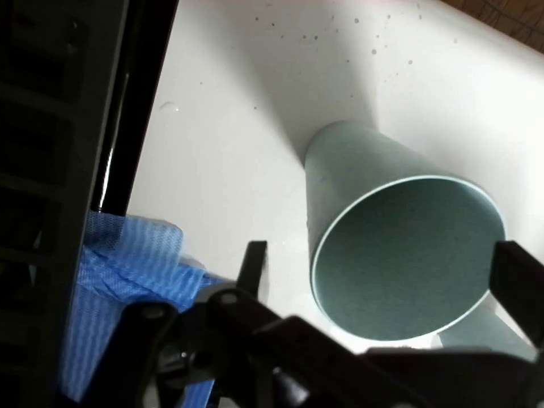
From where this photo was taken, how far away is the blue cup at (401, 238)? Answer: Depth: 0.232 meters.
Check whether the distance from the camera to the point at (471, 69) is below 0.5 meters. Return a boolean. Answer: true
